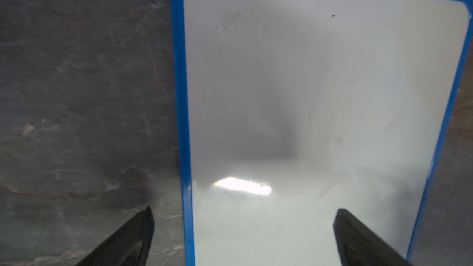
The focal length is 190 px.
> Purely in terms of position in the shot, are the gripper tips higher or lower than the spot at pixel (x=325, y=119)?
lower
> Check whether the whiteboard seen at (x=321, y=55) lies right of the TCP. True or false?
true
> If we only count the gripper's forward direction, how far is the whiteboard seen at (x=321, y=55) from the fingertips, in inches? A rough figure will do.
~2 inches
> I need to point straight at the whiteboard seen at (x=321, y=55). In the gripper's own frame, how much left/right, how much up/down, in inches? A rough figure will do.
right by 2 inches and up by 3 inches
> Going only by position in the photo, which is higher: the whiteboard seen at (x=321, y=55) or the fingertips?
the whiteboard seen at (x=321, y=55)
